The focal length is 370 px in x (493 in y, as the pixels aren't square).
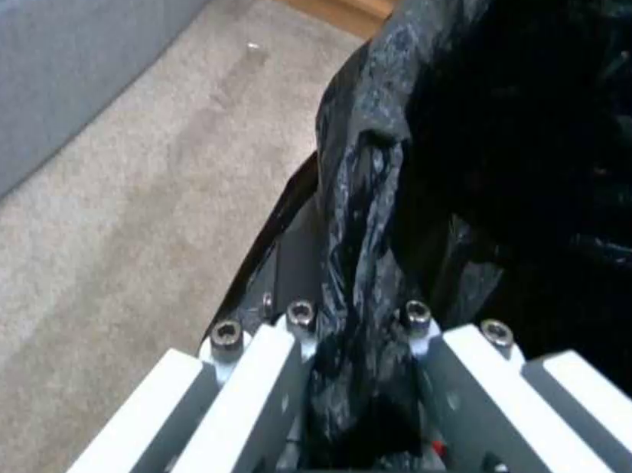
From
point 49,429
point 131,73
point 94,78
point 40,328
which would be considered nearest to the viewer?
point 49,429

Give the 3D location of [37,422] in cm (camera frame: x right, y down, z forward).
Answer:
(-27.1, 13.6, 35.4)

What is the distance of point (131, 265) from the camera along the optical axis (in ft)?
1.518

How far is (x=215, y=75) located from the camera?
70.6 cm

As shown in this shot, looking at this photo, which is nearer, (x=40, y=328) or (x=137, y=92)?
(x=40, y=328)

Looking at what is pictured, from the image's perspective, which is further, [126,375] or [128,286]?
[128,286]

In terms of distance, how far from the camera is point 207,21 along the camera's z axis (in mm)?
794

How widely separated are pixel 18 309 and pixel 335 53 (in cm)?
70.1

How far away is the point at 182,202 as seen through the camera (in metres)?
0.533

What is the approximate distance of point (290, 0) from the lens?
92.2 cm

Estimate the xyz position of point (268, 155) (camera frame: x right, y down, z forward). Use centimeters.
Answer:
(-8.0, -10.3, 62.8)

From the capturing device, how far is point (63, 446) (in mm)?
350

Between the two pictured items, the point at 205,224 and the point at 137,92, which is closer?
the point at 205,224

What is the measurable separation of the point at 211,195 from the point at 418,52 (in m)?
0.459

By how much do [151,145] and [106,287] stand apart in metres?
0.203

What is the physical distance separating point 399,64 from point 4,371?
17.53 inches

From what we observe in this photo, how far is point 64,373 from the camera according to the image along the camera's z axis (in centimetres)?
38.2

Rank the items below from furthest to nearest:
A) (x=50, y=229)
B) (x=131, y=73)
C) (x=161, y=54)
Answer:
(x=161, y=54)
(x=131, y=73)
(x=50, y=229)

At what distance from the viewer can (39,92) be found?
18.20 inches

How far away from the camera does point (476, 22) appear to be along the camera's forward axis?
0.505ft

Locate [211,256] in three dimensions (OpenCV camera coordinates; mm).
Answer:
(-141, 20, 500)

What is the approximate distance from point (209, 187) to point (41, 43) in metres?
0.247

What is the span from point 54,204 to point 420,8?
51.3 cm
